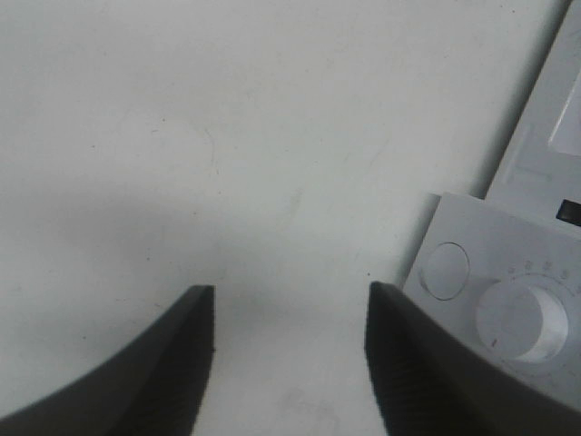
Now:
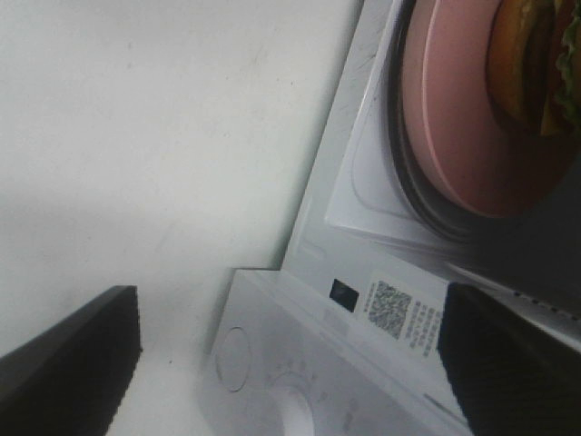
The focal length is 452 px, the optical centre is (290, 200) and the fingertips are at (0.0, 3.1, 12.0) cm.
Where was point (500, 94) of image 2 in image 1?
out of view
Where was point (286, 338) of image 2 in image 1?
[521, 243]
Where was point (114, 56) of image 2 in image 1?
out of view
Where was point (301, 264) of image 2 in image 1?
[515, 189]
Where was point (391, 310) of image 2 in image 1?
out of view
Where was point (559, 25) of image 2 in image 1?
out of view
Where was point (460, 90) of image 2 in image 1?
out of view
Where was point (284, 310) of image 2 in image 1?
[518, 219]
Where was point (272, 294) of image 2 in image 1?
[498, 208]
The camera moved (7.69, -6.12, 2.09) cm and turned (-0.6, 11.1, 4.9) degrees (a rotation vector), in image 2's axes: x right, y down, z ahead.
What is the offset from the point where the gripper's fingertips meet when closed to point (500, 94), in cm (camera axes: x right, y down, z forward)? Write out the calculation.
In image 1: out of view, so can't triangulate
Depth by eye ≈ 31.6 cm
Right of the camera ≈ 14.5 cm
Down from the camera ≈ -7.3 cm
Offset = (right, down, depth) − fingertips = (14.5, -7.3, 31.6) − (0.0, 3.1, 12.0) = (14.5, -10.4, 19.6) cm
Between the fingers? no
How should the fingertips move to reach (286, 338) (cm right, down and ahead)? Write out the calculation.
In image 1: (521, 243)
Lens distortion: small
With the camera's turn undone = (521, 243) rotated by (0.6, -11.1, -4.9) degrees = (422, 220)
Shift in x = 422 − 286 = 136 px
Pixels from centre = 422 − 290 = 132 px
Depth = (focal length × move right − pixels from centre × move ahead) ÷ shift = (452 × 7.69 − 132 × 2.09) ÷ 136 = (3475.88 − 275.88) ÷ 136 = 3200 ÷ 136 = 23.5 cm
Right of the camera = (x − centre x) × depth ÷ focal length = (286 − 290) × 23.5 ÷ 452 = -0.2 cm
Down from the camera = (y − centre y) × depth ÷ focal length = (338 − 200) × 23.5 ÷ 452 = 7.2 cm
Offset = (right, down, depth) − fingertips = (-0.2, 7.2, 23.5) − (0.0, 3.1, 12.0) = (-0.2, 4.1, 11.5) cm
Between the fingers? no
